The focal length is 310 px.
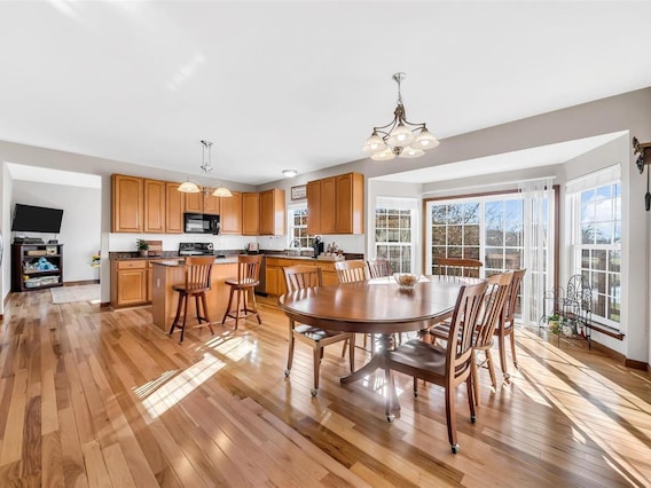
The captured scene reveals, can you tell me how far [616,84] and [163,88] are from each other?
3895 millimetres

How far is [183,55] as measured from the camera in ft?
7.21

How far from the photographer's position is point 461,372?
75.7 inches

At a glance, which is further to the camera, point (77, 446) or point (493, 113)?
point (493, 113)

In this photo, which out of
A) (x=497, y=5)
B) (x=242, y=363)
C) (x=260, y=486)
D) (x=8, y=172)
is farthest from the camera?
(x=8, y=172)

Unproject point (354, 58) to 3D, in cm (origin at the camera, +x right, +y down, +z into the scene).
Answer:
(21, -136, 228)

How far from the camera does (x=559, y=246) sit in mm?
4193

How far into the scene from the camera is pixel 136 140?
4.02 meters

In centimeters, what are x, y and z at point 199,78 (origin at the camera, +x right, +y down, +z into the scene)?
(-105, -138, 251)

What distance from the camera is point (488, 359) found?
234cm

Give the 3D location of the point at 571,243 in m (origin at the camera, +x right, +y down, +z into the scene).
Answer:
(3.12, -0.01, 4.09)

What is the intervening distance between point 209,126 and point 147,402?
2.90 metres

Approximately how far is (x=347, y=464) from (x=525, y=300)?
3.72m

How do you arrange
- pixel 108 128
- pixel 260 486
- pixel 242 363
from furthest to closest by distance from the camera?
pixel 108 128 > pixel 242 363 > pixel 260 486

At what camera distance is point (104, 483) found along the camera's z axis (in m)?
1.44

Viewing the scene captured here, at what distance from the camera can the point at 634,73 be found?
2605mm

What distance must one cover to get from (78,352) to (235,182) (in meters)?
4.43

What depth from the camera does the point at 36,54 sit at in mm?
2150

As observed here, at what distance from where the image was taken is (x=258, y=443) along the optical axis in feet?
5.80

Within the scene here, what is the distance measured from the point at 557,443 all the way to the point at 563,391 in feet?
2.64

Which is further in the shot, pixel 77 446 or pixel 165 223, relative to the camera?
pixel 165 223

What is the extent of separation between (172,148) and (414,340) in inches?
163

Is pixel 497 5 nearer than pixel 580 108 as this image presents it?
Yes
